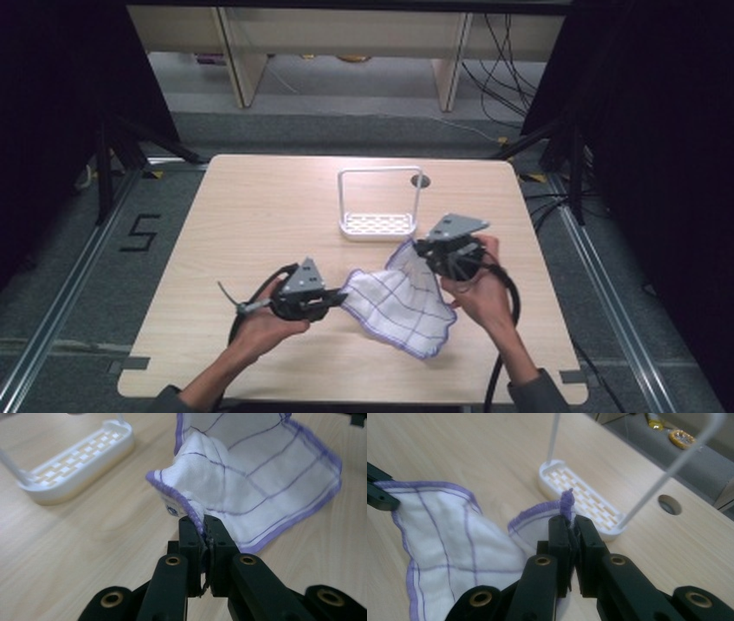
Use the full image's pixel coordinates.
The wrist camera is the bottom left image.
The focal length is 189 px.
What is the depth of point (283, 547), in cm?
19.1
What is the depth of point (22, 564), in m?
0.179
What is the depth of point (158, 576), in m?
0.061
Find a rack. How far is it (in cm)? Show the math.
Location: (73, 465)
Opposite edges: (18, 479), (134, 444)
Span in the image = sqrt((134 - 18)^2 + (479 - 444)^2) = 121 px
Physical span: about 14.8 cm
Depth = focal length * physical span / span in the image = 189 * 14.8 / 121 = 23.1 cm
